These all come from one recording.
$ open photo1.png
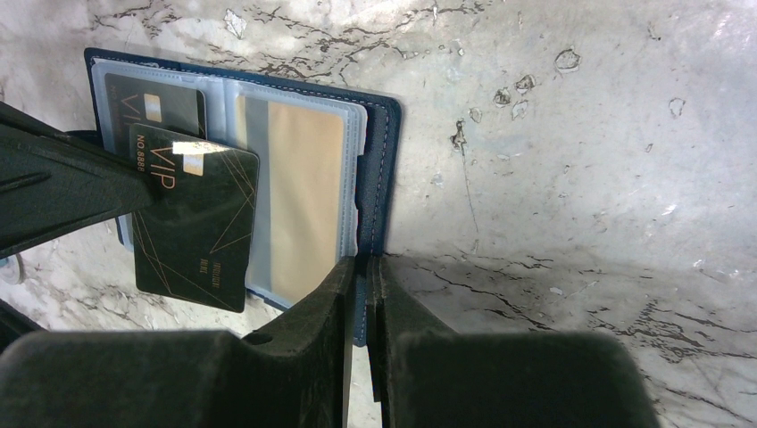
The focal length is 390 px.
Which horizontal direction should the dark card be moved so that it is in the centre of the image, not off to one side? right
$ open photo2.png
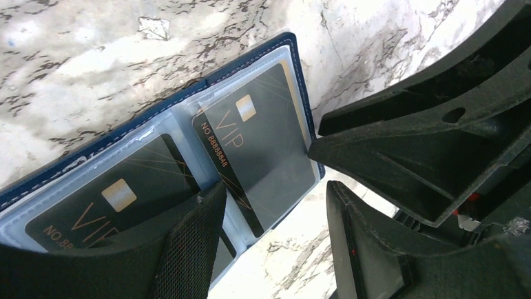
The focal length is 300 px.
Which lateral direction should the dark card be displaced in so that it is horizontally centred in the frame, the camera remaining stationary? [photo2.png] right
